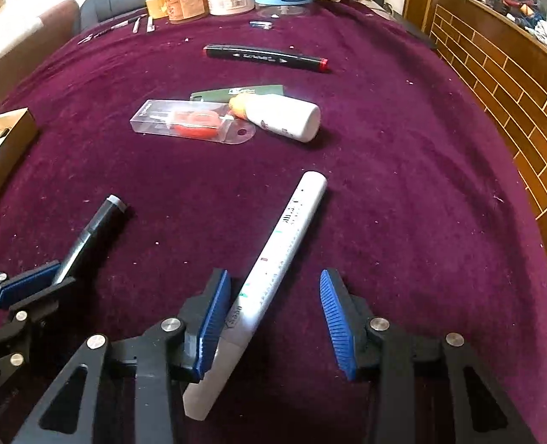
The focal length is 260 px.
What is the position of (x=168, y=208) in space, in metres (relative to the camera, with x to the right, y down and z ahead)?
(-0.065, -0.008, 0.155)

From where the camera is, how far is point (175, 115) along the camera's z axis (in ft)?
0.599

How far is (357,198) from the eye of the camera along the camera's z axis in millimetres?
153

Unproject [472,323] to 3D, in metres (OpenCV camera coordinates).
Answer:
(0.112, 0.060, 0.108)

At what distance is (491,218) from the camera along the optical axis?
0.136m

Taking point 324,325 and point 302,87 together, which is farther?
point 302,87

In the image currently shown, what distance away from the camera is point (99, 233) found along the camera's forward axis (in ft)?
0.450

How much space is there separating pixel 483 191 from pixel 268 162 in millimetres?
159

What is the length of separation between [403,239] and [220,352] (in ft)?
0.373

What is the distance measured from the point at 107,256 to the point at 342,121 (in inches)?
7.57

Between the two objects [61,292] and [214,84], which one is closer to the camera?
[61,292]

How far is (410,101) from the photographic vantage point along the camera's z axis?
0.668 ft

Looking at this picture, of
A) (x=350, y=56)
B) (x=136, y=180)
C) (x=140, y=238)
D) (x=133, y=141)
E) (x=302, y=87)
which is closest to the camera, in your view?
(x=140, y=238)

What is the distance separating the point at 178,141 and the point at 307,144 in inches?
3.84

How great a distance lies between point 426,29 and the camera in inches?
34.00

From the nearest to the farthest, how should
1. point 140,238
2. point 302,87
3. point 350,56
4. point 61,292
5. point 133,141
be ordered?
point 61,292 < point 140,238 < point 133,141 < point 302,87 < point 350,56

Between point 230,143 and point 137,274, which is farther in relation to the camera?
point 230,143

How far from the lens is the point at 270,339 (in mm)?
116

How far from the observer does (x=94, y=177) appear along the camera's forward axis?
0.563ft

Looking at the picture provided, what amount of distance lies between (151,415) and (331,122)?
0.202 m

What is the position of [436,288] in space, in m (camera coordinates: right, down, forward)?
(0.090, 0.038, 0.122)

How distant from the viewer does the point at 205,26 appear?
325 mm

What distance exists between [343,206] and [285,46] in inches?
9.13
